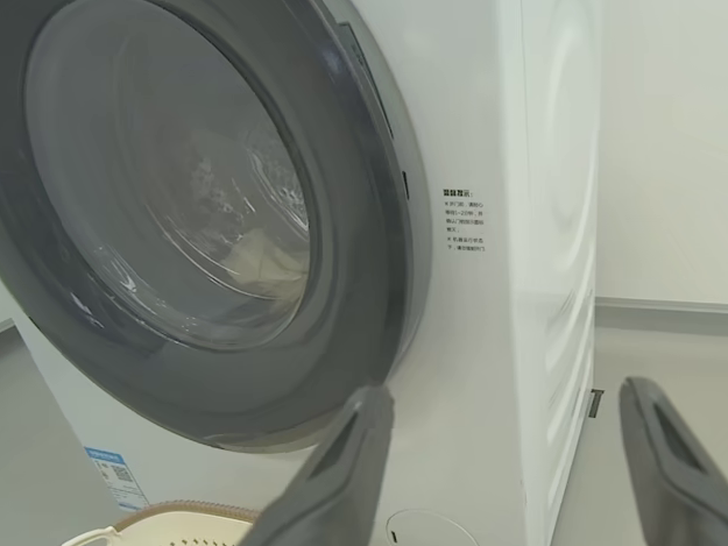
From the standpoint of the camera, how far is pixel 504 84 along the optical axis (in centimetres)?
36.2

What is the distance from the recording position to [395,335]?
0.431 meters

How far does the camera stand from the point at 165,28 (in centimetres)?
49.4

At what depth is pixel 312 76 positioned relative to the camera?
38.7cm

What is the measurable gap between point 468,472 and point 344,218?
262 millimetres

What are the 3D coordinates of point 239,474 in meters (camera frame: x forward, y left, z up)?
(0.678, 0.137, -0.226)

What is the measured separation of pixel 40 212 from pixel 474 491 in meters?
0.483

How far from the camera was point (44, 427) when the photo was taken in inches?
45.08

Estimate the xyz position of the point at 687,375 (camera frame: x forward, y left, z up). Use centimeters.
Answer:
(90.0, -55.3, -17.4)

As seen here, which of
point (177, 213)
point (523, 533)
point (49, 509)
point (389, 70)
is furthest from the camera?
point (49, 509)

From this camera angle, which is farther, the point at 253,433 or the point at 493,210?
the point at 253,433

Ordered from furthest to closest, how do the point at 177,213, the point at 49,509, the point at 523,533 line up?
the point at 49,509, the point at 177,213, the point at 523,533

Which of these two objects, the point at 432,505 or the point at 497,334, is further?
the point at 432,505

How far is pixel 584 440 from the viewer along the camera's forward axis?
2.601ft

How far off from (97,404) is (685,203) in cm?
92.2

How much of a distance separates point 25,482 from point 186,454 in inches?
17.65

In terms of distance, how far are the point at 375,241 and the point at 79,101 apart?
0.330 metres

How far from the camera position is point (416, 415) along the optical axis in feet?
1.682

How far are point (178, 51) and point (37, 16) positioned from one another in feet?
0.371

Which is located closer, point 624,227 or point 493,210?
point 493,210

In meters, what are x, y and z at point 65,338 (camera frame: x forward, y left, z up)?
(0.628, 0.280, -0.065)

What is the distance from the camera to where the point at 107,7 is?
502 millimetres

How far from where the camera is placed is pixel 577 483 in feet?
2.373
